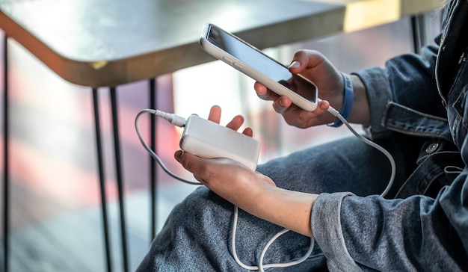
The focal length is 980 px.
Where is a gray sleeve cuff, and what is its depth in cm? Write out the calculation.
Position in the image: (376, 99)
Opposite edges: (374, 67), (380, 137)
Size in pixels = √((380 − 374)² + (137 − 67)²) = 70 px
Physical size ≈ 8.4 cm
Distance = focal length × physical size ÷ size in pixels = 980 × 8.4 ÷ 70 = 117.6 cm
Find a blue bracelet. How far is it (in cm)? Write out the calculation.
Position in the image: (345, 101)
Opposite edges: (339, 125), (350, 78)
Size in pixels = √((350 − 339)² + (125 − 78)²) = 48 px
Physical size ≈ 5.7 cm
Distance = focal length × physical size ÷ size in pixels = 980 × 5.7 ÷ 48 = 116.4 cm
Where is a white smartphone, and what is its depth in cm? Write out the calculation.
Position in the image: (259, 66)
Opposite edges: (202, 33), (315, 102)
Size in pixels = √((315 − 202)² + (102 − 33)²) = 132 px
Physical size ≈ 14.5 cm
Distance = focal length × physical size ÷ size in pixels = 980 × 14.5 ÷ 132 = 107.7 cm
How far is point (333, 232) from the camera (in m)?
0.940
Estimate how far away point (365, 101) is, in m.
1.177
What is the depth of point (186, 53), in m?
1.203
